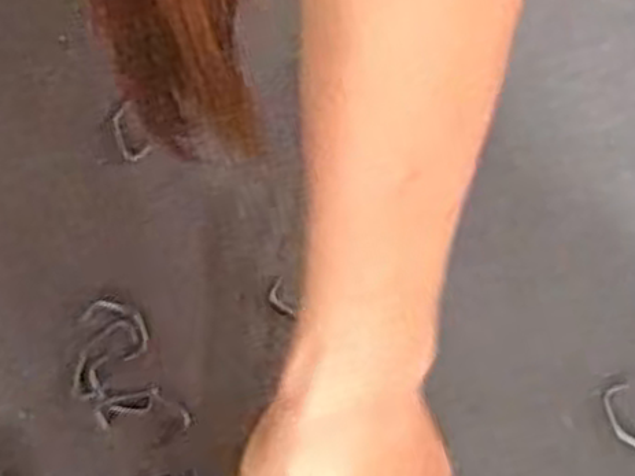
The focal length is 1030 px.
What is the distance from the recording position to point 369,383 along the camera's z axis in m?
0.32

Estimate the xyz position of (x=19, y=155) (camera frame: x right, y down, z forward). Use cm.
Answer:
(-13.3, -3.6, 46.6)

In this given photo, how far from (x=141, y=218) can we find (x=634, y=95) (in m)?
0.23

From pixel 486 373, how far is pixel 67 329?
0.18 meters

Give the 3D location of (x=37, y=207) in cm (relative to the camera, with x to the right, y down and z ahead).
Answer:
(-12.3, -1.3, 45.7)

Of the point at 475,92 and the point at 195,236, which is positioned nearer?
the point at 475,92

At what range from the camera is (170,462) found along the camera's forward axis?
0.42m

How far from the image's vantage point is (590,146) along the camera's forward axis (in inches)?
17.84

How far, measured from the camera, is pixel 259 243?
0.45 meters

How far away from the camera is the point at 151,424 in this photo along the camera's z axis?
0.43 metres

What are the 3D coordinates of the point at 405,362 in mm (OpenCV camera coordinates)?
(28, 39, 321)

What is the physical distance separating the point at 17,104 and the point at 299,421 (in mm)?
234

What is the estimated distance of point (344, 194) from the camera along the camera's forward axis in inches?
11.90

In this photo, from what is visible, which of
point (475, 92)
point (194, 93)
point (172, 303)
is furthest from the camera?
point (172, 303)

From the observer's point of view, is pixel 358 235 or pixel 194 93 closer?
pixel 358 235

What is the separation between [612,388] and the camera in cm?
43.2

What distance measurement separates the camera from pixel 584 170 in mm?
451

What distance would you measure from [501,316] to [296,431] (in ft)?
0.49

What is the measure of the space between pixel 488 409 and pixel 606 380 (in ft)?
0.17

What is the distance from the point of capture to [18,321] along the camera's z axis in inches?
17.36

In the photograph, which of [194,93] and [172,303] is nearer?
[194,93]

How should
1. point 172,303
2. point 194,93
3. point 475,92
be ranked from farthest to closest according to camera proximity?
point 172,303
point 194,93
point 475,92

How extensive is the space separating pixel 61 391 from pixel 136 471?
1.86 inches
